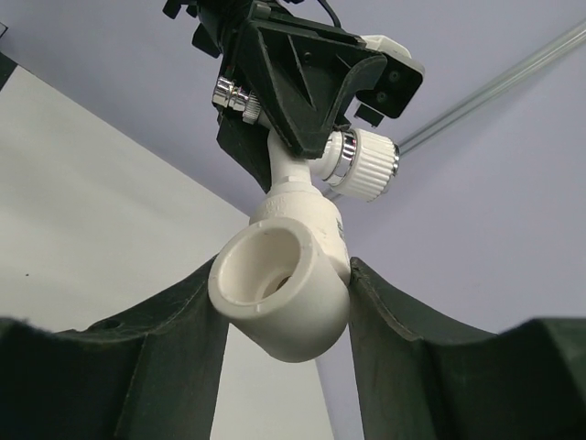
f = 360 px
Q1. Using depth, how far is pixel (x=356, y=151) from pixel (x=181, y=215)?
1) 553 millimetres 2) 1585 millimetres 3) 326 millimetres 4) 936 millimetres
A1. 1

Q2. does pixel (x=66, y=317) sit further than 200 millimetres away from the lens
1) No 2) Yes
A2. 2

Q3. Find the depth of pixel (x=455, y=213).
1) 1070 millimetres 2) 389 millimetres 3) 764 millimetres 4) 545 millimetres
A3. 3

Q4. What depth does the camera see pixel (x=200, y=213) at?
1) 736 millimetres 2) 520 millimetres
A4. 1

Q5. depth of pixel (x=106, y=335)
1) 137 millimetres 2) 63 millimetres 3) 296 millimetres 4) 640 millimetres
A5. 2

Q6. From where this photo was taken, how far away is pixel (x=356, y=151)?
1) 130 millimetres 2) 187 millimetres
A6. 2

Q7. How distant is pixel (x=165, y=17) from pixel (x=455, y=213)?
1) 406 millimetres 2) 671 millimetres
A7. 2

Q8. How much is the distance from pixel (x=200, y=213) to pixel (x=106, y=335)?
1) 3818 millimetres 2) 2161 millimetres 3) 1223 millimetres 4) 693 millimetres
A8. 4

